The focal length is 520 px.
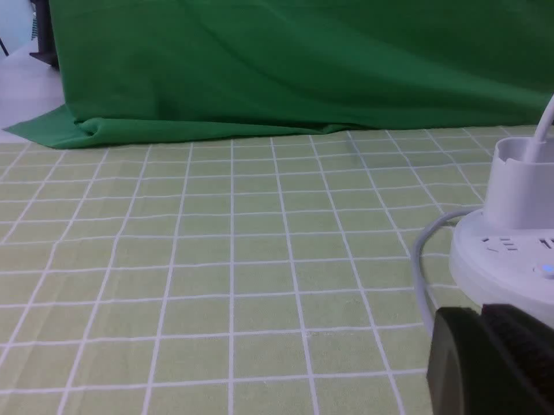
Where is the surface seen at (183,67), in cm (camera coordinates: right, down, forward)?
(-10.9, -16.3, 61.0)

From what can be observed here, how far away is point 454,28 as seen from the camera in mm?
601

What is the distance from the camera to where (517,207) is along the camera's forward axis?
387 millimetres

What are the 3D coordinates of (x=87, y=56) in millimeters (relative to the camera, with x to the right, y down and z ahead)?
(-215, -172, 597)

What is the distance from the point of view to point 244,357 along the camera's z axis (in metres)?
0.324

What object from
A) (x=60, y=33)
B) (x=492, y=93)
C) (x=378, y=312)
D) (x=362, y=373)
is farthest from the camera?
(x=492, y=93)

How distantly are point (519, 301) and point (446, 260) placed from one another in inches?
3.13

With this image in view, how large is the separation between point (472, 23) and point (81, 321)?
1.699ft

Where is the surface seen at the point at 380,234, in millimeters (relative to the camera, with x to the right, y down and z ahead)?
(88, 23, 445)

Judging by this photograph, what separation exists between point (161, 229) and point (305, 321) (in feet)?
0.553

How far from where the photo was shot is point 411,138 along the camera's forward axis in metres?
0.627

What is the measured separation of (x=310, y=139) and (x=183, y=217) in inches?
8.62

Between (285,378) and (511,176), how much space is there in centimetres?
21.7

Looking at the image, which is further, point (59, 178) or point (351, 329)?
point (59, 178)

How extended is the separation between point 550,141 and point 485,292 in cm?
13.4

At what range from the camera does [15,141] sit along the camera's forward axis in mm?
624

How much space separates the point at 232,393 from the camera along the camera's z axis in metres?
0.300

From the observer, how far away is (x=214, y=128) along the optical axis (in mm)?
629

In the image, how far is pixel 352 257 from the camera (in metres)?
0.415

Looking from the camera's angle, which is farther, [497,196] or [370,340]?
[497,196]

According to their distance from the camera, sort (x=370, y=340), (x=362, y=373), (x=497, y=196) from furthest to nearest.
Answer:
1. (x=497, y=196)
2. (x=370, y=340)
3. (x=362, y=373)

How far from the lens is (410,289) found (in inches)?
15.02

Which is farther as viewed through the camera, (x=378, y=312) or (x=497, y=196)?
(x=497, y=196)
